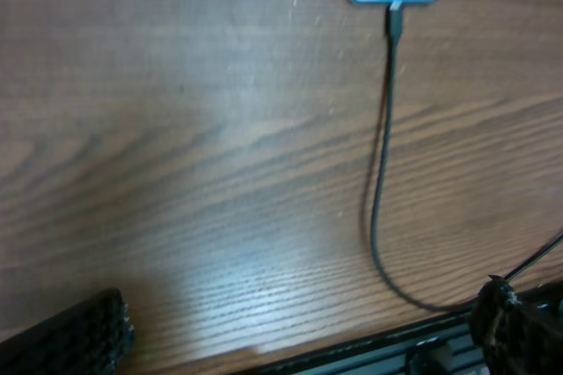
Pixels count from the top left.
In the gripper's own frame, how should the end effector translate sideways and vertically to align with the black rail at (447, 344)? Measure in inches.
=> 5.8 in right, 7.9 in down.
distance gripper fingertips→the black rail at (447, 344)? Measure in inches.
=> 11.5 in.
